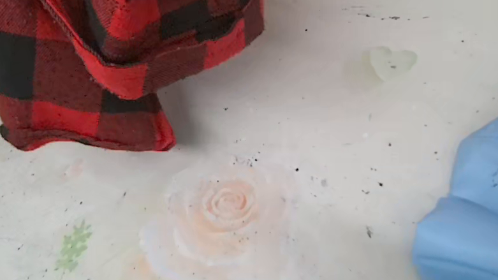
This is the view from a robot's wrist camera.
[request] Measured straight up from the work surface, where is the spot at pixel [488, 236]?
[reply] It's 0.024 m up.
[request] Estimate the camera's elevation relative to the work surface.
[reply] The camera is at 0.241 m.
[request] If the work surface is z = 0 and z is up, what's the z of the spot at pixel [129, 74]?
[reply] Its height is 0.112 m.
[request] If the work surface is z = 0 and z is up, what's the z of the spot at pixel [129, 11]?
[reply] Its height is 0.139 m.
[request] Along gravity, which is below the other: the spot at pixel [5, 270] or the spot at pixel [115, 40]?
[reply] It's the spot at pixel [5, 270].
